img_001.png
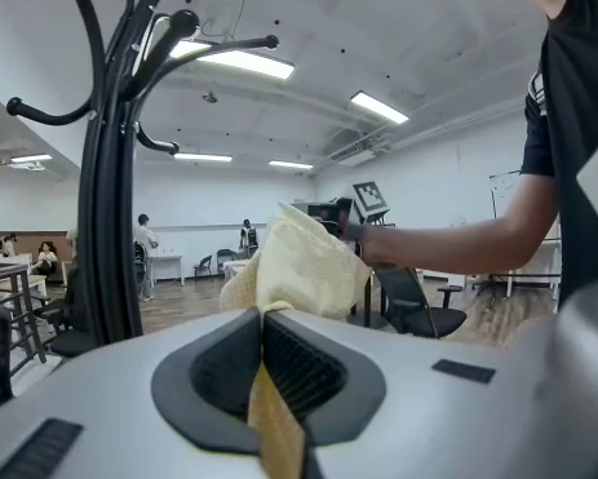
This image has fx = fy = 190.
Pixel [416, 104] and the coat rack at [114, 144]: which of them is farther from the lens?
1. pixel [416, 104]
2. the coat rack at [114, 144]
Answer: 1
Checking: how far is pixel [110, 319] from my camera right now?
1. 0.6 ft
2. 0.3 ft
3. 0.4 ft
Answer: 3
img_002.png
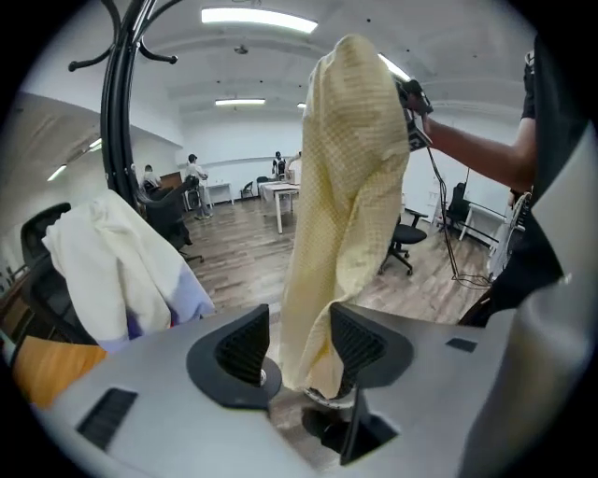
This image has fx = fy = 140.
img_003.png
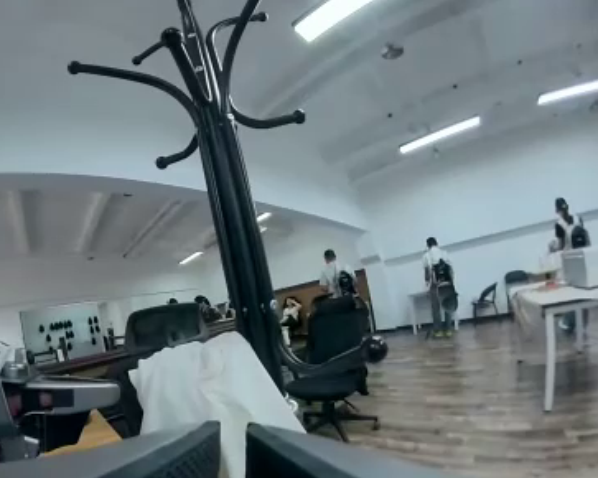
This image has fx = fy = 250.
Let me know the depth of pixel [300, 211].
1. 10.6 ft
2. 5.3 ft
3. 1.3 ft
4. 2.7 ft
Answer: 1
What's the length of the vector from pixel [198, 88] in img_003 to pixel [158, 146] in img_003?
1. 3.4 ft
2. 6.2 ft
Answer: 2
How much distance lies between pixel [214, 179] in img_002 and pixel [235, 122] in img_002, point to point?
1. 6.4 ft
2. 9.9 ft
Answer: 1
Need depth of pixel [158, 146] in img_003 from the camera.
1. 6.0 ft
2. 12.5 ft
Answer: 1
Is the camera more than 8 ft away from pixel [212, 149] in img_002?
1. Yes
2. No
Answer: 1
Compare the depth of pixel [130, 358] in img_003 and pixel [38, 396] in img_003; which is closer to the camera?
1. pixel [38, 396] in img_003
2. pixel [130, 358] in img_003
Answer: 1
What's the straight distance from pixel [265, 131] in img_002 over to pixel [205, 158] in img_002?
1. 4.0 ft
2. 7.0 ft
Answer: 2
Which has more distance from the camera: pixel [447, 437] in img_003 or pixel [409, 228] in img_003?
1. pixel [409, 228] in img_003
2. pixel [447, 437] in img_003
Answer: 1
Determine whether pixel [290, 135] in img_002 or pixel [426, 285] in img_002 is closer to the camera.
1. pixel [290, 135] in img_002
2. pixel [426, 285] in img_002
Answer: 2
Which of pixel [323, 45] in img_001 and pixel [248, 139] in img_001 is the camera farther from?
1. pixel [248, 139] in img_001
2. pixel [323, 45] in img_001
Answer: 1
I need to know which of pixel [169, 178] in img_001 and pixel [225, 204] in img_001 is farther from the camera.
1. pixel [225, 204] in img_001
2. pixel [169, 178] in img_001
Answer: 1
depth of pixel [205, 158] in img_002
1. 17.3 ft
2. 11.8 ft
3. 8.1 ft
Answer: 2
